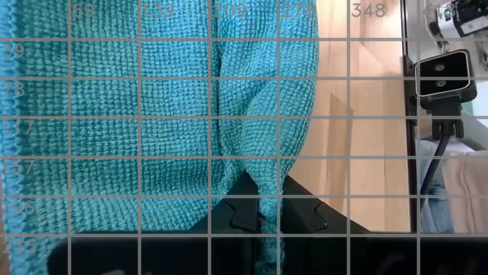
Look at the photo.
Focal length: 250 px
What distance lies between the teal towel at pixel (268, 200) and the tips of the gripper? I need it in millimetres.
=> around 26 mm
